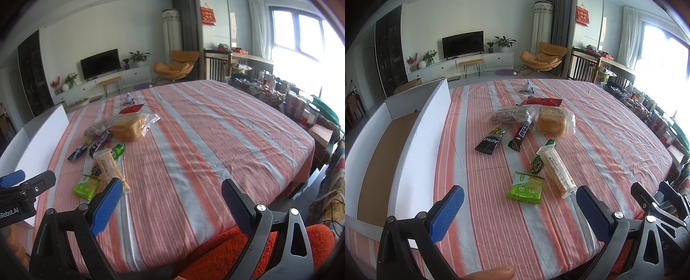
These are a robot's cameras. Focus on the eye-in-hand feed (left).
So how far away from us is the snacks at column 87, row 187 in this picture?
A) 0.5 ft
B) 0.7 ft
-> B) 0.7 ft
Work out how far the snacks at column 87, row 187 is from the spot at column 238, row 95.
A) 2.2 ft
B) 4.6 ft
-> A) 2.2 ft
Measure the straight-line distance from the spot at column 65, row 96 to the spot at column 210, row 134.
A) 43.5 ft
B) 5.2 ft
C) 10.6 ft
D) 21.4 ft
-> C) 10.6 ft
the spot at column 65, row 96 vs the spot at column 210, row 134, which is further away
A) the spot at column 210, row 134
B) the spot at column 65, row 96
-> B) the spot at column 65, row 96
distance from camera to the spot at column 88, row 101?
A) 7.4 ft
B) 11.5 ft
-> A) 7.4 ft
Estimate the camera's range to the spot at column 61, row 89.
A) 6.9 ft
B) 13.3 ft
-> A) 6.9 ft
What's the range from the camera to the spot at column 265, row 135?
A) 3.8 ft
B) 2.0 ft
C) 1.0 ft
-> C) 1.0 ft
